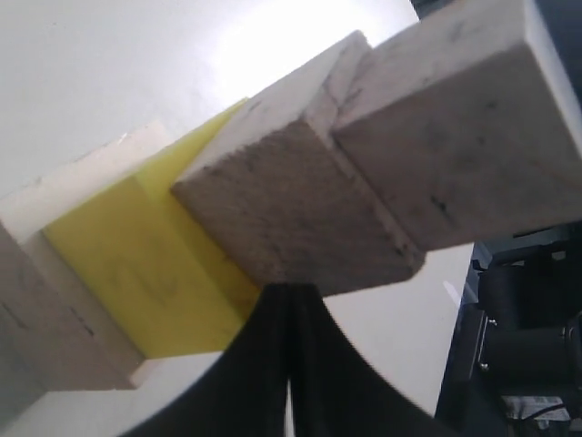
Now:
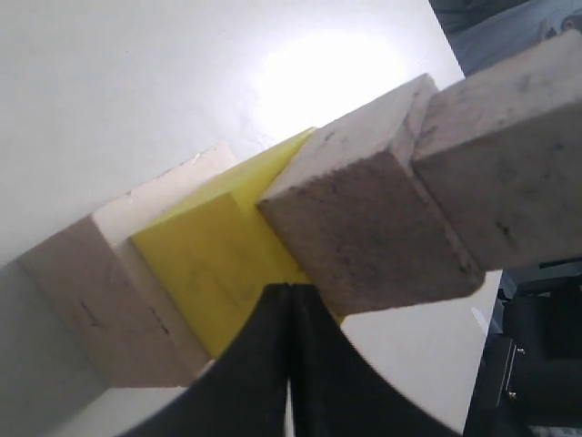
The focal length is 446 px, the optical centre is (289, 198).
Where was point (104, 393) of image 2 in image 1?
[41, 398]
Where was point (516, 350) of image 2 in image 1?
[487, 321]
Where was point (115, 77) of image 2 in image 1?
[42, 53]
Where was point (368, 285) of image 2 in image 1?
[301, 273]
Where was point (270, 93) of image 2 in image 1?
[224, 68]
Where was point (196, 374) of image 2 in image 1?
[131, 376]
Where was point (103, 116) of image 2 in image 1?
[29, 97]
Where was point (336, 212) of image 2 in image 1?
[255, 193]
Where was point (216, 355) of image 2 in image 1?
[150, 355]
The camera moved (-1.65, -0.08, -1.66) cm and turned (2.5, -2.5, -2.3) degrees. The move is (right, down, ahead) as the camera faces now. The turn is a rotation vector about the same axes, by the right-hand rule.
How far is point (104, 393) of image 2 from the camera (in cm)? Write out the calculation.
Match in image 1: (41, 398)
Lens distortion: small
Without the rotation = (41, 398) rotated by (-2.5, 2.5, 2.3) degrees = (53, 407)
Disparity in x = 53 − 104 = -51 px
Pixels from centre = 53 − 289 = -236 px
Depth = (focal length × move right − pixels from centre × move ahead) ÷ disparity = (446 × (-1.65) − (-236) × (-1.66)) ÷ (-51) = (-735.9 − 391.76) ÷ (-51) = -1127.66 ÷ (-51) = 22.1 cm
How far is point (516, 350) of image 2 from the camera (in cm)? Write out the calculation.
Match in image 1: (487, 321)
Lens distortion: small
Without the rotation = (487, 321) rotated by (-2.5, 2.5, 2.3) degrees = (508, 354)
Disparity in x = 508 − 516 = -8 px, too small to triangulate
Depth ≈ 55.3 cm
